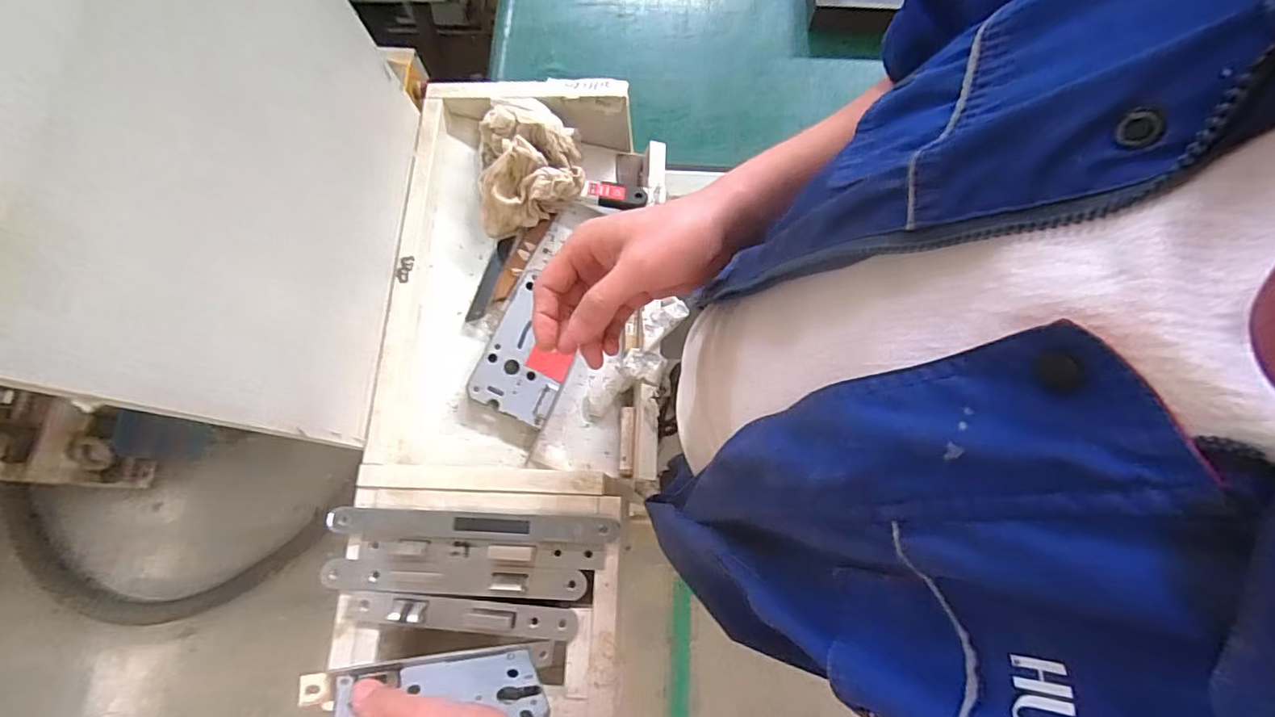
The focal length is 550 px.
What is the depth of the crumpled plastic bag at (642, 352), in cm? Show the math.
Edges: (683, 301), (591, 421)
True span ~ 14.8 cm
Apparent span = sqrt((683 - 591)**2 + (421 - 301)**2) = 151 px
Depth = focal length * true span / apparent span = 550 * 14.8 / 151 = 53.9 cm
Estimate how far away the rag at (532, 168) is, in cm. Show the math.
Edges: (514, 98), (514, 235)
True span ~ 13.3 cm
Apparent span = 235 - 98 = 137 px
Depth = focal length * true span / apparent span = 550 * 13.3 / 137 = 53.4 cm
